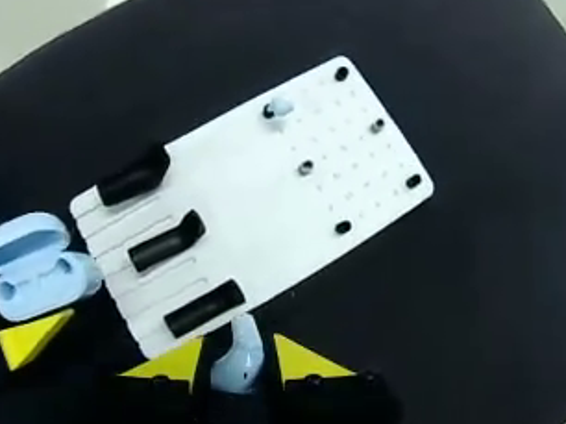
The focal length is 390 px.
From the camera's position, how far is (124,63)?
1.136 ft

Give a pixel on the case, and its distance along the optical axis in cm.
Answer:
(36, 261), 14.5 cm

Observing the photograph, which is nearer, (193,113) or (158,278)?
(158,278)

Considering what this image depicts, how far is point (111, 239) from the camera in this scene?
0.31 metres

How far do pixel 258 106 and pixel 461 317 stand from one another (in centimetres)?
27.4

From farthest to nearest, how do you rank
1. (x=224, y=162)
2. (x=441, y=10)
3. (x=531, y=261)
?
(x=441, y=10), (x=531, y=261), (x=224, y=162)

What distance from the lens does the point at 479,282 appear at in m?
0.34

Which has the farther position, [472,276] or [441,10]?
[441,10]

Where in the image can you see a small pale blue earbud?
(239, 352)

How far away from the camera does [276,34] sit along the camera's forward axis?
0.37 meters

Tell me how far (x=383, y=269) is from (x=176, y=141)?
21.4cm

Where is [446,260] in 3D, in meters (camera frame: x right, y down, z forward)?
(0.154, 0.045, 0.344)

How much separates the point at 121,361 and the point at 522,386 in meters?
0.40

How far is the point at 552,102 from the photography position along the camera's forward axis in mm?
395

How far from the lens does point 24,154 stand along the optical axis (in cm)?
32.0

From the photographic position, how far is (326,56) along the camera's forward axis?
0.37m

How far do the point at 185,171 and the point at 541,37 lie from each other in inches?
19.51

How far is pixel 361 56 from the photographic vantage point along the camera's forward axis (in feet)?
1.22

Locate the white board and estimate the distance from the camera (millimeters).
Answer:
(293, 165), 338 millimeters

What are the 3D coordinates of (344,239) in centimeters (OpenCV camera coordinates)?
(5.3, 2.4, 33.1)
